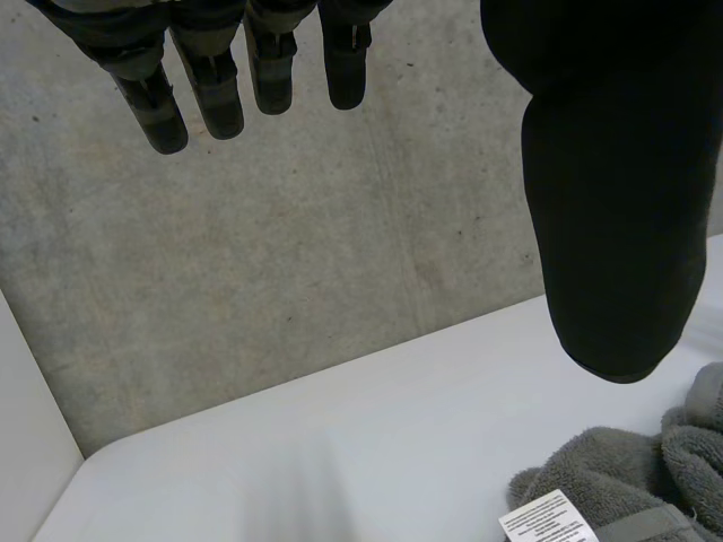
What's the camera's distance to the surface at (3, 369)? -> 56.1 cm
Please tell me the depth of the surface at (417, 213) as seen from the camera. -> 71.9 cm
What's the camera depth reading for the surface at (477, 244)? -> 75.2 cm
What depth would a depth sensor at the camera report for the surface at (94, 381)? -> 66.3 cm
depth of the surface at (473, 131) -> 71.0 cm
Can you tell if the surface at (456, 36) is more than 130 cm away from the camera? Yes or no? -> No
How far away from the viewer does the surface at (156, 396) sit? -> 68.8 cm
